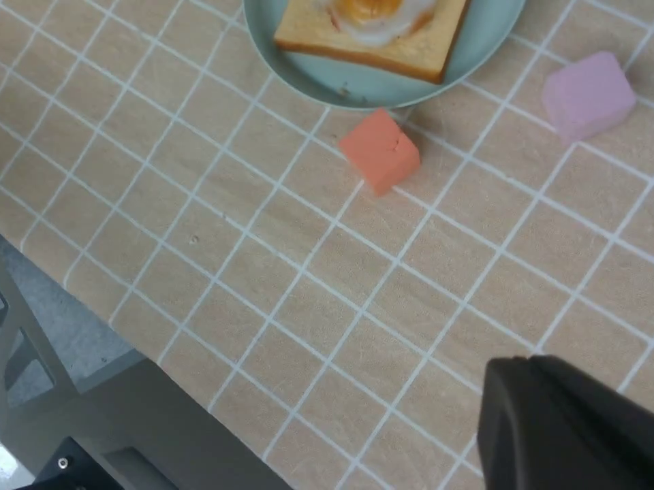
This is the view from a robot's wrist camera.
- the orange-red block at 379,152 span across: 0.036 m
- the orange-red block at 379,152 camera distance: 0.384 m
